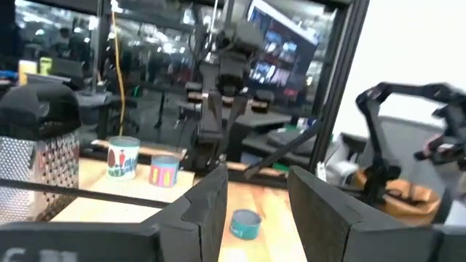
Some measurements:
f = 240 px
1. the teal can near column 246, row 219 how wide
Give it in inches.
around 2.3 inches
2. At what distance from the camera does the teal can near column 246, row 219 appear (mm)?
around 504 millimetres
